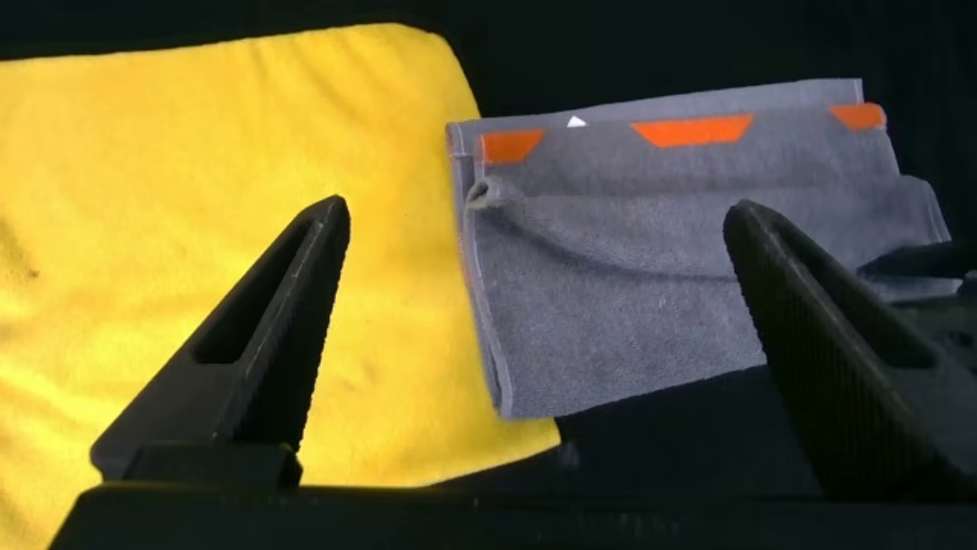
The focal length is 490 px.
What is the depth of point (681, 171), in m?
0.319
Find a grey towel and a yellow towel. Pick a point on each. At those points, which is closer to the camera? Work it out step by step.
Grey towel: at (612, 313), depth ≈ 29.2 cm
Yellow towel: at (171, 147), depth ≈ 26.2 cm
Compare the depths: 26.2 < 29.2
Closer to the camera: yellow towel
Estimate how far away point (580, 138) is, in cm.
30.9
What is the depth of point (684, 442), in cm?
30.0
